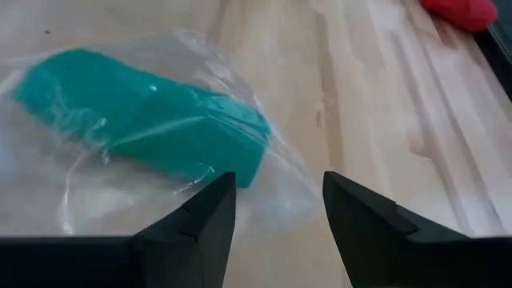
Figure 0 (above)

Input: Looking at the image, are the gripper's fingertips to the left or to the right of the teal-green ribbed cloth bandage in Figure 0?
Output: right
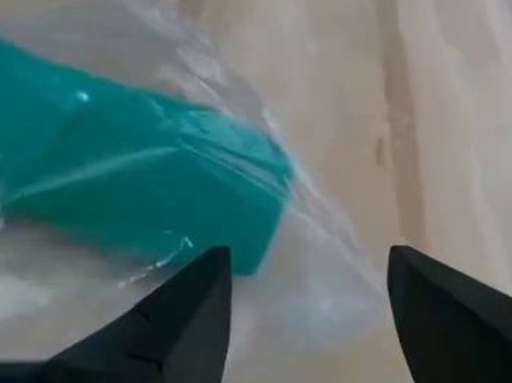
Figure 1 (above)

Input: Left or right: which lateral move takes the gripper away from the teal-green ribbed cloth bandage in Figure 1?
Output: right
